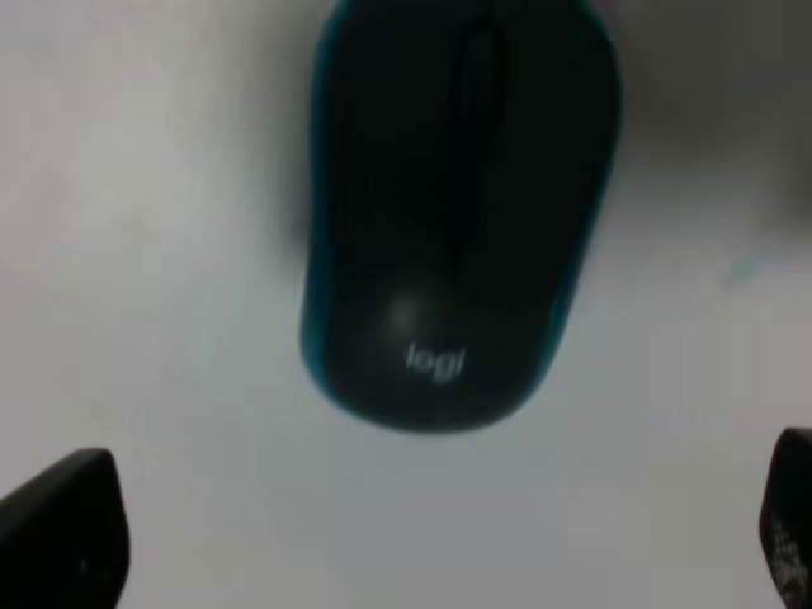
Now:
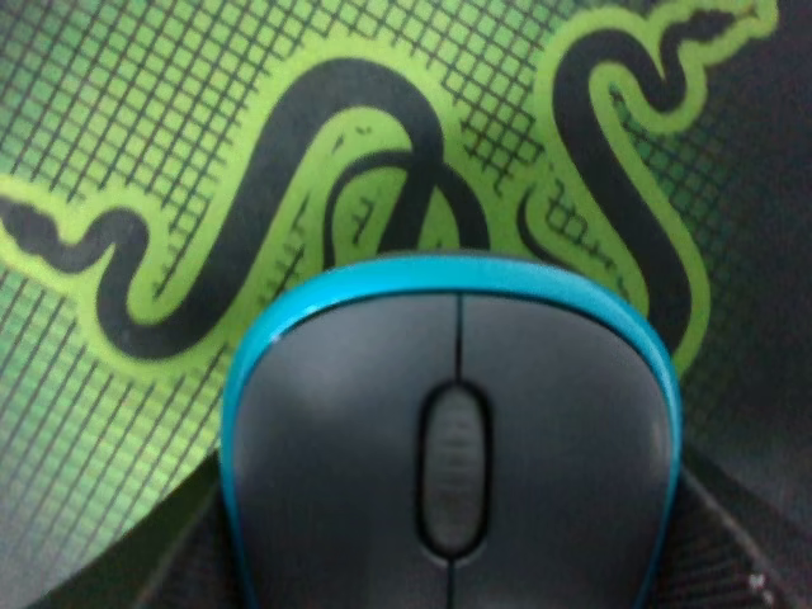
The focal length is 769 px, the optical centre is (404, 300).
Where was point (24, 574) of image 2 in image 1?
out of view
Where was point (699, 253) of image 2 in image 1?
out of view
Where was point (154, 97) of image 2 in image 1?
out of view
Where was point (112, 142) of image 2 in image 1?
out of view
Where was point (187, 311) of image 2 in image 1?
out of view
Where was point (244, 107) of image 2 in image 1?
out of view
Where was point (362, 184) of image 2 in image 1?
out of view
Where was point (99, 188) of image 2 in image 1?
out of view
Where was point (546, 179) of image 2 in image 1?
out of view
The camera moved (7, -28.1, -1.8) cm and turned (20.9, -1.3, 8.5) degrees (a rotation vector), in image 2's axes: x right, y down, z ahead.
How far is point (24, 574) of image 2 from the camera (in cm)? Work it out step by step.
Match in image 1: out of view, so can't triangulate
Depth by eye ~ 14.9 cm
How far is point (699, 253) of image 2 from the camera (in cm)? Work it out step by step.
Match in image 1: out of view, so can't triangulate
Depth by eye ~ 14.6 cm
